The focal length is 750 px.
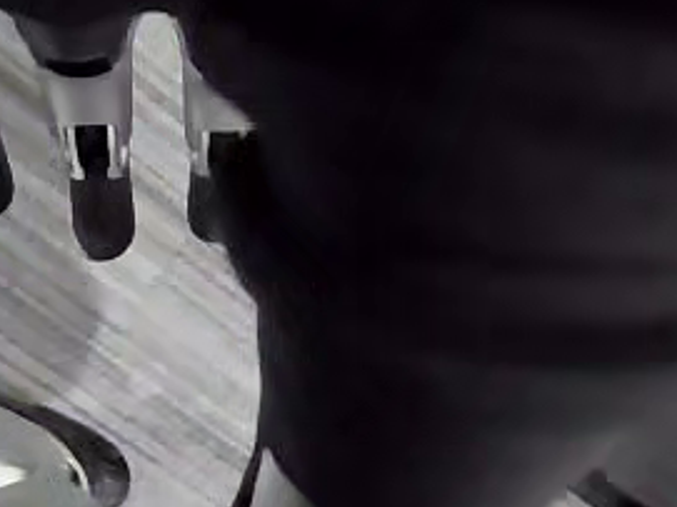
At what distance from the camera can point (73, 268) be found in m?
0.579

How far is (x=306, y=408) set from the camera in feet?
0.252

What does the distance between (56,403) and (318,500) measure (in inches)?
20.97

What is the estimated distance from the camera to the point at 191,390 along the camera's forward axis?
0.614 m

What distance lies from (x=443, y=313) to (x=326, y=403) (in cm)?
1.6

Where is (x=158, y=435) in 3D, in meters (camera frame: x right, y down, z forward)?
(-0.145, 0.150, 0.596)

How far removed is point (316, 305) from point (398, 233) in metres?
0.011

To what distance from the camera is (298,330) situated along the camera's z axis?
0.238 feet

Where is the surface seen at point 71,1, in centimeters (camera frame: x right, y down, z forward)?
(-2.9, -2.7, 8.3)

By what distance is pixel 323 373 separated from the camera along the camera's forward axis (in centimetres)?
7.3

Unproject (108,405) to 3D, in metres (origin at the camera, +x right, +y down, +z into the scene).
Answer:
(-0.183, 0.122, 0.579)

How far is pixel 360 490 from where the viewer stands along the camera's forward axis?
7.9 cm

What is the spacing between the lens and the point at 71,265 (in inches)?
22.77

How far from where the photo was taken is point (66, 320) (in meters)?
0.572

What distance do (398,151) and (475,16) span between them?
0.011m

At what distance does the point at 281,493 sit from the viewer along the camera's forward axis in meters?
0.086

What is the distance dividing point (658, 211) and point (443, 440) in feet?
0.090
